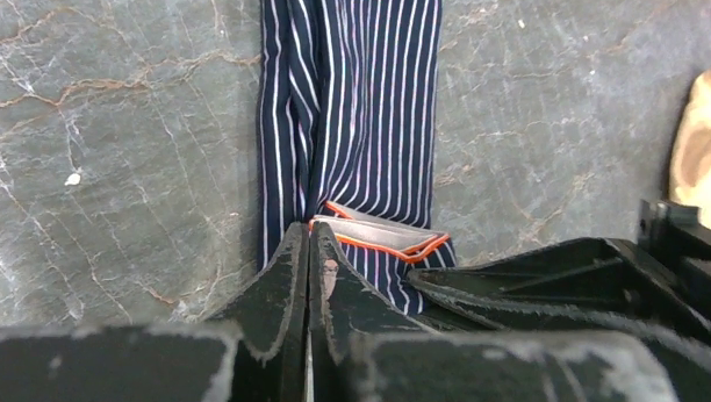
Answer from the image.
* **3D distance between the surface at (200,35) and the surface at (198,229):** 75 millimeters
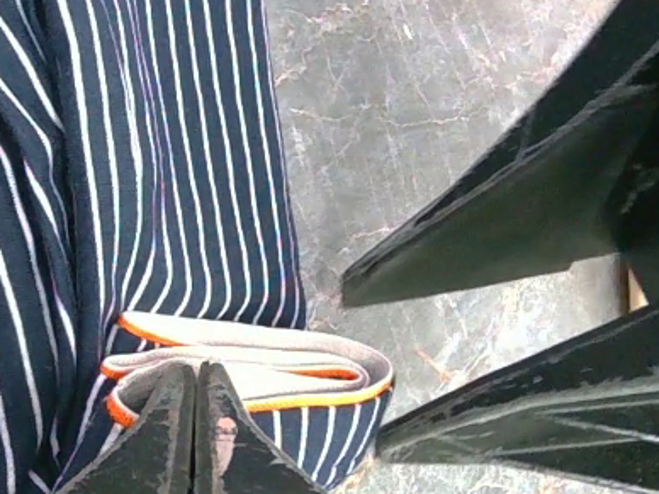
* **3D distance between the surface at (619,269) and the surface at (542,357):** 249 millimeters
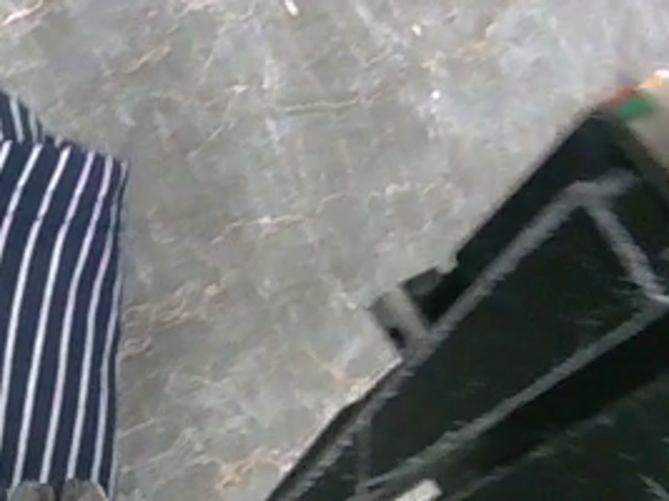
* **3D distance between the surface at (620,121) and the surface at (129,414):** 140 millimeters
